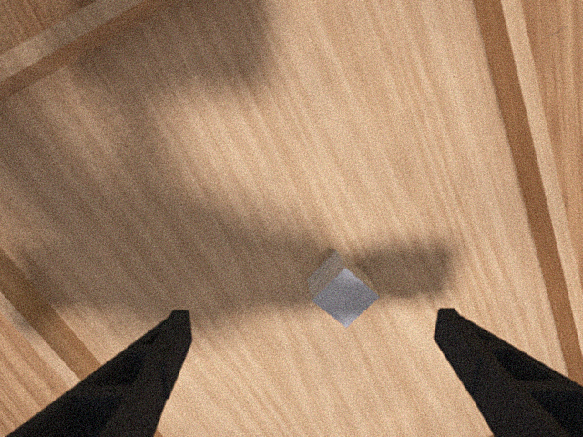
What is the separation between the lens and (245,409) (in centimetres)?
15.8

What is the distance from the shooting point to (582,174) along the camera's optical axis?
0.134 metres

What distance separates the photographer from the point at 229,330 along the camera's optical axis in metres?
0.144

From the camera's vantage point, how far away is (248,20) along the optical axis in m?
0.107

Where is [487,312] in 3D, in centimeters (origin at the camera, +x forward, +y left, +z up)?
(14.9, -9.1, -4.4)

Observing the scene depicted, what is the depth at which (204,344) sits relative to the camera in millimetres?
145

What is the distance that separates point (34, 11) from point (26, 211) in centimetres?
7.0

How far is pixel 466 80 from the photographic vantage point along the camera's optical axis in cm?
11.7

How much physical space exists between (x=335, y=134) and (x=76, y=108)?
93mm

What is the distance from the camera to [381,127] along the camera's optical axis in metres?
0.120

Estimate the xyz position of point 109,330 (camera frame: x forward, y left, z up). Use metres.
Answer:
(0.140, 0.080, -0.049)

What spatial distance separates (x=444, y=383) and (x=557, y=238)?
87 mm

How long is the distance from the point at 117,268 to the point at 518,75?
163 mm

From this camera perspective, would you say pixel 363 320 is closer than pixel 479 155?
No

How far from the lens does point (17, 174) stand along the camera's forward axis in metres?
0.118

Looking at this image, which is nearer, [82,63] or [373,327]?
[82,63]

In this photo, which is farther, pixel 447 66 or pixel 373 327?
pixel 373 327
